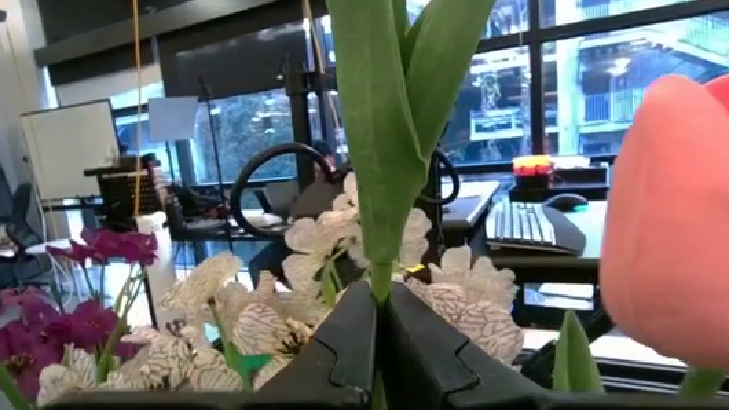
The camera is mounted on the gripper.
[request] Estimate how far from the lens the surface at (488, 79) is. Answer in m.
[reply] 3.564 m.
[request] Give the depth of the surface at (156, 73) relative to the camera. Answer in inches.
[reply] 179.0 in.
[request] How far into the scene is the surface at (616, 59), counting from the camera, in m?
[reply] 3.298 m.
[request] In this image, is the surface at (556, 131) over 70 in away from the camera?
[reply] Yes.
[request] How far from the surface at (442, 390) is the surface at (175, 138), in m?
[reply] 4.401 m.
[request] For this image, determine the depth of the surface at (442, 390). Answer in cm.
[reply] 6.1 cm.
